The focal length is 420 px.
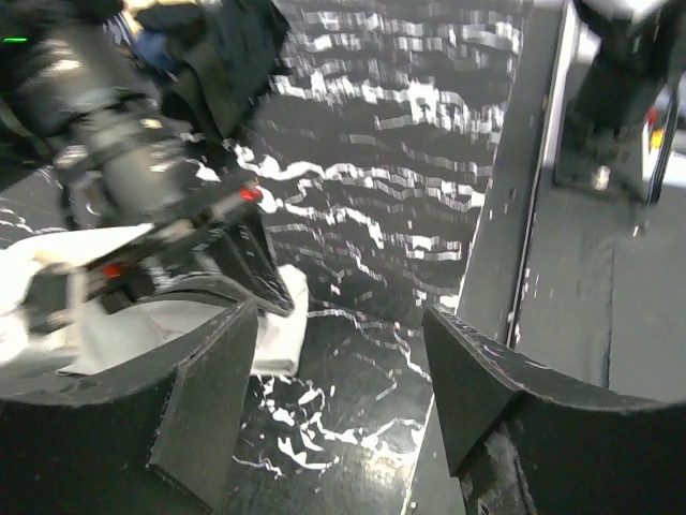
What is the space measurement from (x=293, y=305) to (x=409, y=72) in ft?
1.052

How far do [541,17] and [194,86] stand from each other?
439 millimetres

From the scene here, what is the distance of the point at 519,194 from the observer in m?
0.363

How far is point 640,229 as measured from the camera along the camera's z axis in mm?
329

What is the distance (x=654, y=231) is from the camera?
32.7cm

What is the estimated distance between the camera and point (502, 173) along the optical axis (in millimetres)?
378

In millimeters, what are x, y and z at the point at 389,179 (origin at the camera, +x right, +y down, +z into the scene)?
(41, -74, 381)

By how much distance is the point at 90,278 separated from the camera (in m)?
0.186

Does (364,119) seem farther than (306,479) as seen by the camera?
Yes

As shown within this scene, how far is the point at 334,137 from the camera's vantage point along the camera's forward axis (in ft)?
1.368

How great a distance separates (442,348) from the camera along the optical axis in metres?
0.127

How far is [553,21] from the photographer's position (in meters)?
0.515

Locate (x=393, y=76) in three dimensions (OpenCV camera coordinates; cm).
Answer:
(5.6, -20.8, 46.9)

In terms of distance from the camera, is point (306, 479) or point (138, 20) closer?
point (306, 479)

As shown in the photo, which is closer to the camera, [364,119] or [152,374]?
[152,374]

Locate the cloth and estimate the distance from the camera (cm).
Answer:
[140, 334], 29.5 cm

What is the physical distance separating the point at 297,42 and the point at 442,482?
0.504 meters

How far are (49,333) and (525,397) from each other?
0.520 feet
